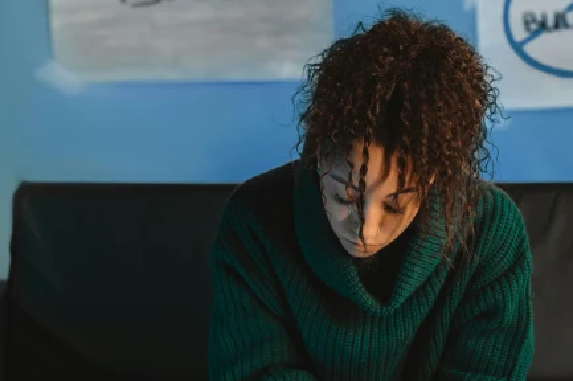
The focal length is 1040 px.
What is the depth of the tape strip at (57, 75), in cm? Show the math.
Opposite edges: (39, 66), (79, 92)
Actual size ≈ 9.6 cm
Size in the image = √((79 - 39)² + (92 - 66)²) = 48 px
Distance from the camera = focal length × actual size / size in the image = 1040 × 9.6 / 48 = 208.0 cm
